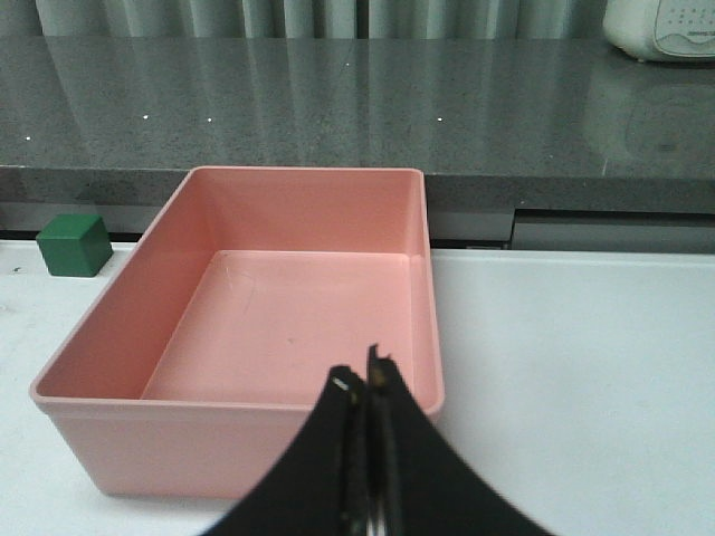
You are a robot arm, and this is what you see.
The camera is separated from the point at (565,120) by 71 cm.
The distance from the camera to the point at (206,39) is 111 cm.
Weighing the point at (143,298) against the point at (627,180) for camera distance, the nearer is the point at (143,298).
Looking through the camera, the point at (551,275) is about 58 cm away.
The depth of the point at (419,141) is 66 cm.
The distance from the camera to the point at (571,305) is 54 cm.
